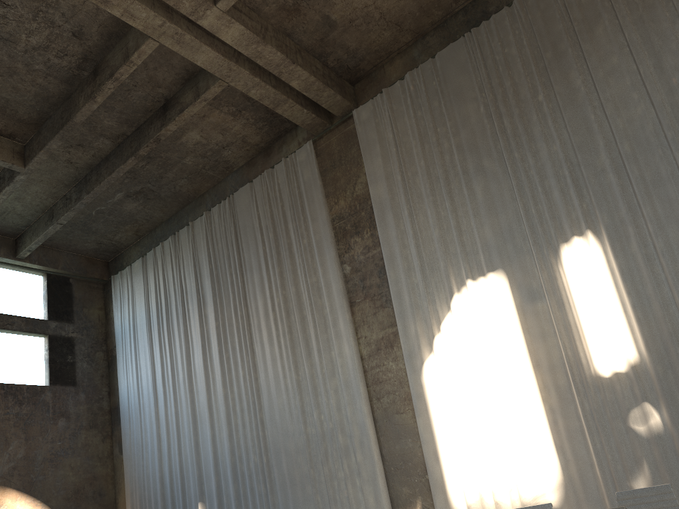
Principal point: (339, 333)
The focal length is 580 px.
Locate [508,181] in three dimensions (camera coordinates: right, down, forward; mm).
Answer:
(2669, -2405, 9216)

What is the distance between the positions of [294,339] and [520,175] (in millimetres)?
5230

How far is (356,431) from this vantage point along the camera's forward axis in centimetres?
1038

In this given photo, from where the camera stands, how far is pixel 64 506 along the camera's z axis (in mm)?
14055

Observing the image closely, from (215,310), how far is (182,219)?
3.09 metres

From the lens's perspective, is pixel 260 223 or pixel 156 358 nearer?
pixel 260 223

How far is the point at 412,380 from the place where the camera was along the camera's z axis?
32.1 feet

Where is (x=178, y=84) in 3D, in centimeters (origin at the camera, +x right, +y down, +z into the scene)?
(-301, -466, 1091)

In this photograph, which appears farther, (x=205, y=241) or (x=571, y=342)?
(x=205, y=241)

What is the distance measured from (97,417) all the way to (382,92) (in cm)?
1086

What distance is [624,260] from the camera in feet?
26.1

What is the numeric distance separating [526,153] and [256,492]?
8005 mm

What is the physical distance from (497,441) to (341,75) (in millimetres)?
7571

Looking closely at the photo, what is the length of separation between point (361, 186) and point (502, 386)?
485 centimetres

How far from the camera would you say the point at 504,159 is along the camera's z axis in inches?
367

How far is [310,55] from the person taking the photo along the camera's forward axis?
10764mm

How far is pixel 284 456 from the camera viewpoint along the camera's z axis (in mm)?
11377

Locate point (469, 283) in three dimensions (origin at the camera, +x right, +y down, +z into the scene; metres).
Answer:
(2.07, -0.79, 9.33)

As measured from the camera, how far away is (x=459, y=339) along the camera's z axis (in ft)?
30.6

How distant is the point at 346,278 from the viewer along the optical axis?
1122 centimetres

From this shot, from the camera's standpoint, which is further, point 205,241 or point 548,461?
point 205,241

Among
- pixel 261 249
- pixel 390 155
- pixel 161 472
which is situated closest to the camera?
pixel 390 155

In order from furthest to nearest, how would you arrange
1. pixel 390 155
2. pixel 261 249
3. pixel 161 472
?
1. pixel 161 472
2. pixel 261 249
3. pixel 390 155
